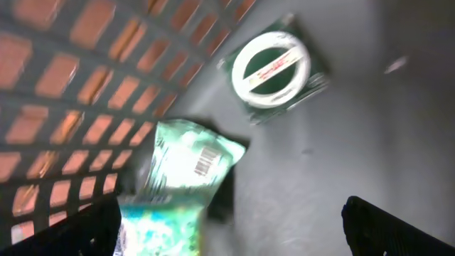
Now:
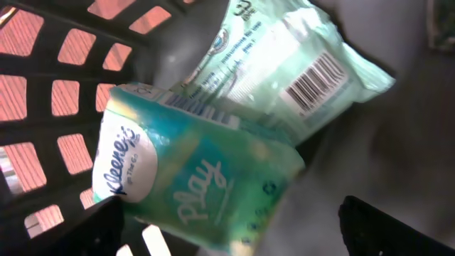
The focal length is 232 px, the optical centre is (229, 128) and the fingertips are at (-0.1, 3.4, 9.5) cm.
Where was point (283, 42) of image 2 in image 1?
[182, 151]
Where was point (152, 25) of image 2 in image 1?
[124, 160]
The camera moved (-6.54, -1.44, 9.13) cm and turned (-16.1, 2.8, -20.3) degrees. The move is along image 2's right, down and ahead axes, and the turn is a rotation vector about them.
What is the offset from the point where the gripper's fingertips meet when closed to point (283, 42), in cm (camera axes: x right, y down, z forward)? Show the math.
Same point in image 1: (182, 151)
Lens distortion: small
With the camera's turn undone = (182, 151) rotated by (16.1, -2.8, 20.3) degrees = (176, 66)
Shift in x = 176 - 283 = -107 px
Pixels from centre = 176 - 229 = -53 px
Depth = (focal length * move right - pixels from centre * move ahead) / shift = (232 * (-6.54) - (-53) * 9.13) / (-107) = (-1517.28 - (-483.89)) / (-107) = -1033.39 / (-107) = 9.7 cm
Right of the camera = (x - centre x) * depth / focal length = (283 - 229) * 9.7 / 232 = 2.3 cm
Down from the camera = (y - centre y) * depth / focal length = (42 - 128) * 9.7 / 232 = -3.6 cm
From the fingertips = (right, down, depth) - fingertips = (2.3, -3.6, 9.7) - (-0.1, 3.4, 9.5) = (2.4, -7.0, 0.2) cm
Would the fingertips close on that exact spot? no
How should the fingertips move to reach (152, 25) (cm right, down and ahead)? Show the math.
Same point in image 1: (124, 160)
Lens distortion: small
With the camera's turn undone = (124, 160) rotated by (16.1, -2.8, 20.3) degrees = (114, 53)
Shift in x = 114 - 152 = -38 px
Pixels from centre = 114 - 229 = -115 px
Depth = (focal length * move right - pixels from centre * move ahead) / shift = (232 * (-6.54) - (-115) * 9.13) / (-38) = (-1517.28 - (-1049.95)) / (-38) = -467.33 / (-38) = 12.3 cm
Right of the camera = (x - centre x) * depth / focal length = (152 - 229) * 12.3 / 232 = -4.1 cm
Down from the camera = (y - centre y) * depth / focal length = (25 - 128) * 12.3 / 232 = -5.5 cm
From the fingertips = (right, down, depth) - fingertips = (-4.1, -5.5, 12.3) - (-0.1, 3.4, 9.5) = (-4.0, -8.9, 2.8) cm
Would the fingertips close on that exact spot? no
